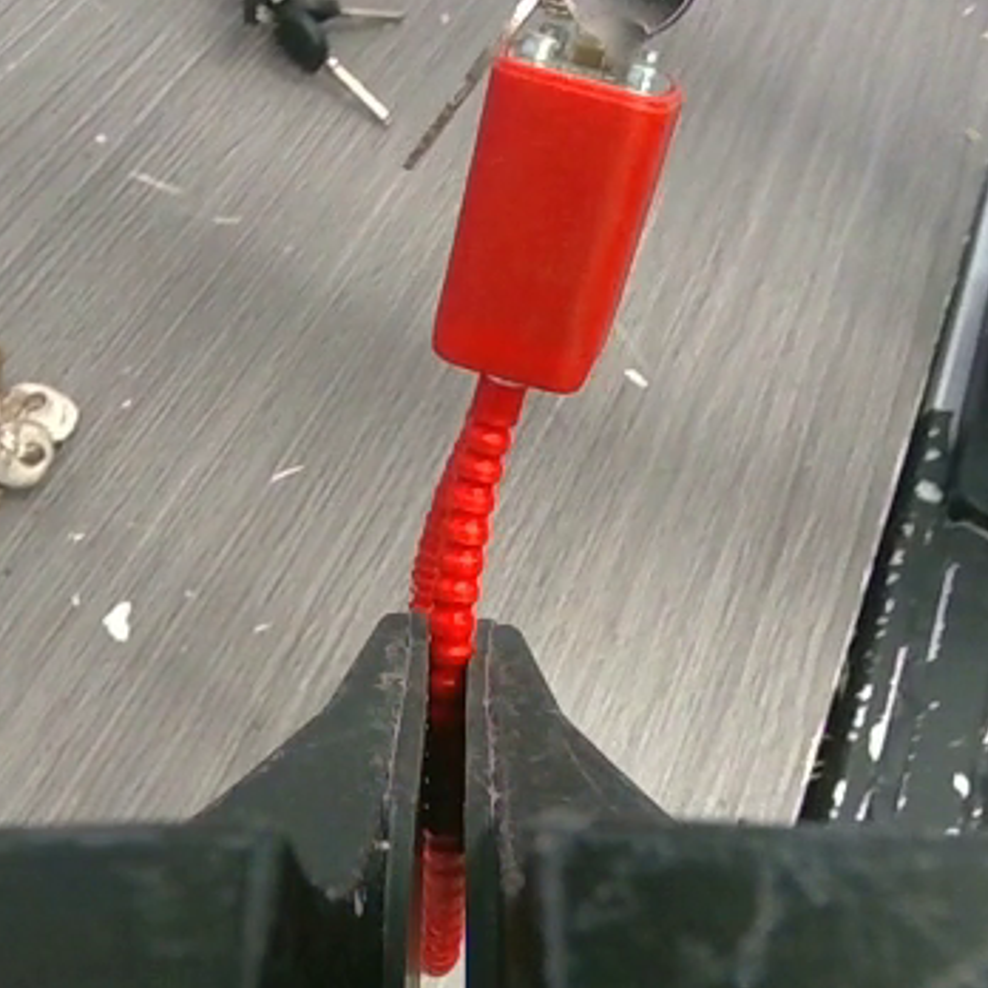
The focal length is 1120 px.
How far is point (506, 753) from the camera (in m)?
0.10
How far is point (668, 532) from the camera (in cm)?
34.9
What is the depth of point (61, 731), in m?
0.28
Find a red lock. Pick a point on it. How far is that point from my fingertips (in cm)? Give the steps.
Where the fingertips would meet: pixel (437, 643), depth ≈ 14.9 cm
Red lock: pixel (572, 149), depth ≈ 10.4 cm
Forward = object depth − fingertip depth = 10.4 − 14.9 = -4.5 cm
Right of the fingertips ≈ 1.3 cm
Down from the fingertips ≈ -5.1 cm
Total distance = √(forward² + right² + down²) = √((-4.5)² + 1.3² + (-5.1)²) = 6.9 cm
